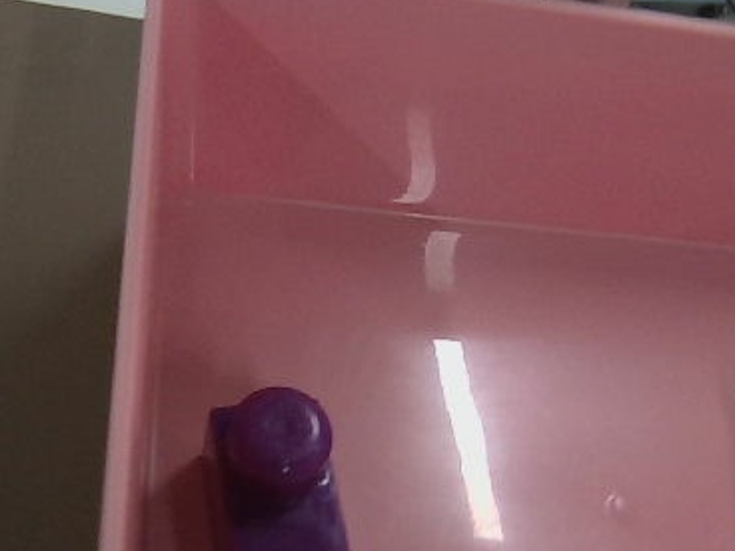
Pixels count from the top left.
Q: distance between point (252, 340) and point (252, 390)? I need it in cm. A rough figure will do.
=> That's roughly 2 cm.
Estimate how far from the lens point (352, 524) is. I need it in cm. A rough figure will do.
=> Somewhere near 28 cm.
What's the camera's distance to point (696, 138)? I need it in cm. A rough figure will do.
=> I'd estimate 33 cm.
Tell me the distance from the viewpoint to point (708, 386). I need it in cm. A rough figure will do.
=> The depth is 34 cm.
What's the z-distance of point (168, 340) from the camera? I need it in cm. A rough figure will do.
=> Around 30 cm.
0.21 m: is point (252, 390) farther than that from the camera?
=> yes
